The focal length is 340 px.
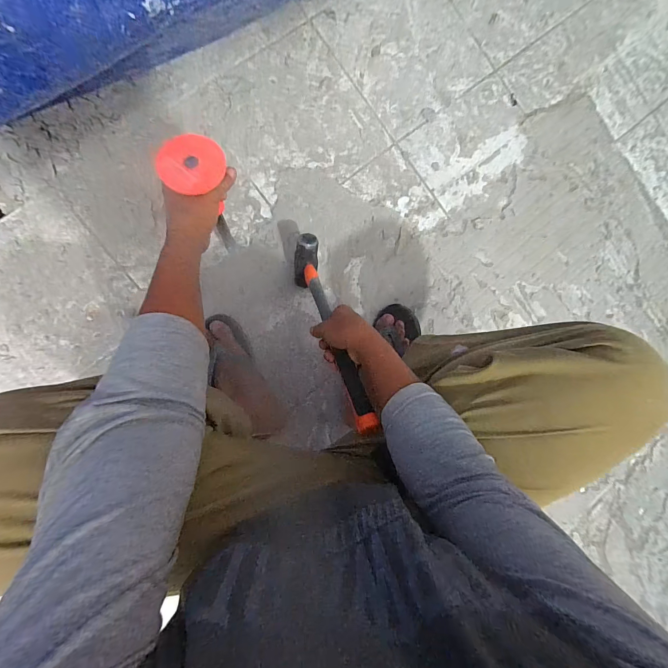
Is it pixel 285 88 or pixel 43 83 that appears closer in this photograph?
pixel 43 83

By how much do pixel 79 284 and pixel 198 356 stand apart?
44.5cm

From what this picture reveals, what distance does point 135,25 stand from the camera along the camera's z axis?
0.397m

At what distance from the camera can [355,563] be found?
259 mm

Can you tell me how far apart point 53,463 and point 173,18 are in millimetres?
523

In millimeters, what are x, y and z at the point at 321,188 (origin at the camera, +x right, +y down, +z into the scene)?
(-25, -301, 692)

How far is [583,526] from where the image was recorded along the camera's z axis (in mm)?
807

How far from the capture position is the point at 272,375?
0.681m

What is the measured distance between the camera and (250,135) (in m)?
0.674

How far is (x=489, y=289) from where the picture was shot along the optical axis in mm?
754

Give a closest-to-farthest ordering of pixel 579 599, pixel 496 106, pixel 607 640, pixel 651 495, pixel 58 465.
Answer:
1. pixel 607 640
2. pixel 579 599
3. pixel 58 465
4. pixel 496 106
5. pixel 651 495

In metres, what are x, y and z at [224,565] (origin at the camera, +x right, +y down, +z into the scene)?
(-0.082, 0.174, 0.251)

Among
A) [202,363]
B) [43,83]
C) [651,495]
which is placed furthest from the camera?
[651,495]

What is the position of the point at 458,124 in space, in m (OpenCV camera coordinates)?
(0.275, -0.463, 0.743)

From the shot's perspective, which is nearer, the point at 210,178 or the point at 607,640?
the point at 607,640

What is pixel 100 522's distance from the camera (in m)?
0.200

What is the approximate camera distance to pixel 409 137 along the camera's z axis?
727 mm

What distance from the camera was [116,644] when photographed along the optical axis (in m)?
0.164

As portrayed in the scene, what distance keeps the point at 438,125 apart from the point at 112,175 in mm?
675

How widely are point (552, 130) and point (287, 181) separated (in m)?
0.629

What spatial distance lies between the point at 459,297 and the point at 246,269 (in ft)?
1.508

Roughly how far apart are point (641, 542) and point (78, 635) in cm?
117.8

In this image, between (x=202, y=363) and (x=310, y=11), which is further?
(x=310, y=11)
